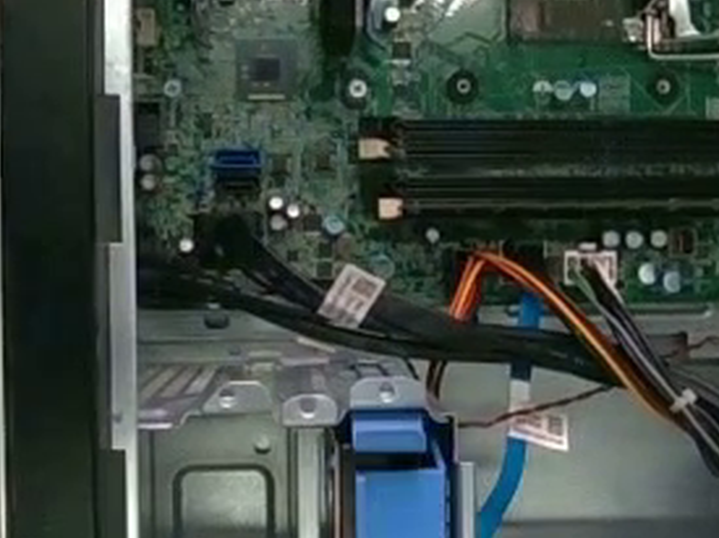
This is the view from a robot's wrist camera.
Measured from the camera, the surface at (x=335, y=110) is 37.6 centimetres away.
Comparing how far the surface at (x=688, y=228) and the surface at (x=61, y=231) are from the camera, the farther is the surface at (x=688, y=228).
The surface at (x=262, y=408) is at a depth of 23.4 centimetres.
